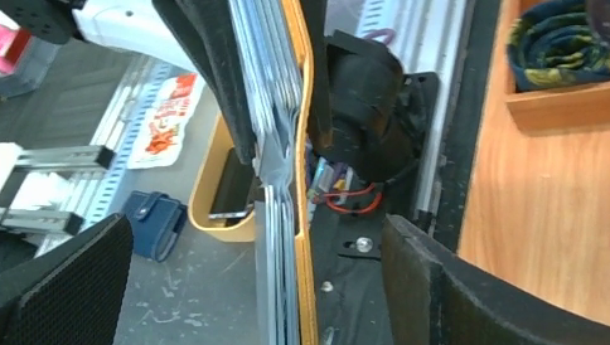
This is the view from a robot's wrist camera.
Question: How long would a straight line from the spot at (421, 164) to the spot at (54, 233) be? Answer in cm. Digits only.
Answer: 54.3

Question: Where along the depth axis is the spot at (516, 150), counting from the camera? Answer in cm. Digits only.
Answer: 46.7

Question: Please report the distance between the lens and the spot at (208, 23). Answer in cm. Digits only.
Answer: 14.6

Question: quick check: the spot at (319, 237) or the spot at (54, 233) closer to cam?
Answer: spot at (319, 237)

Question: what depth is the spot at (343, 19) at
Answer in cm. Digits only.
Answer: 67.4

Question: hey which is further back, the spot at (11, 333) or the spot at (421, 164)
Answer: spot at (421, 164)

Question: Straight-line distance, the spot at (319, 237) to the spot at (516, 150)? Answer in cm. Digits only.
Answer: 19.4

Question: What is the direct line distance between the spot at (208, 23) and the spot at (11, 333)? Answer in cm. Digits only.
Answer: 9.5

